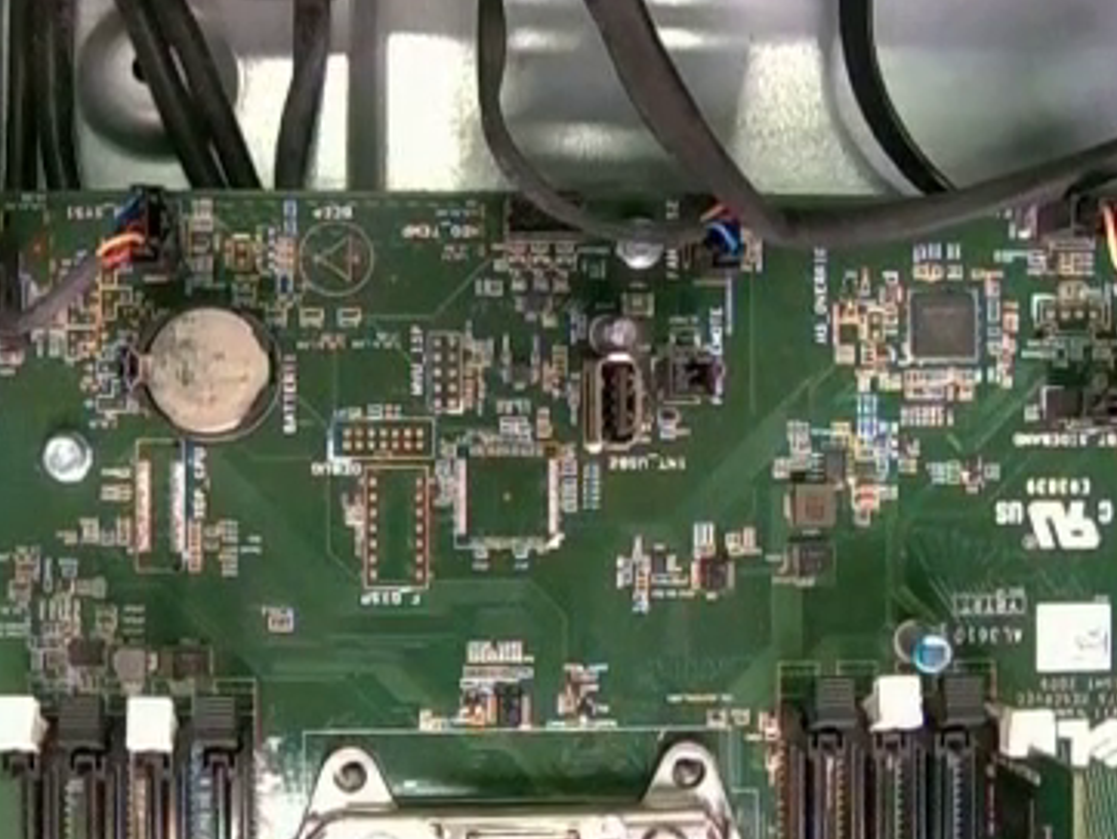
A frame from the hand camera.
Please tell me the depth of the round battery as seen from the camera. Use inches.
Answer: 7.7in
the round battery, width
Use inches.
Answer: 0.8in
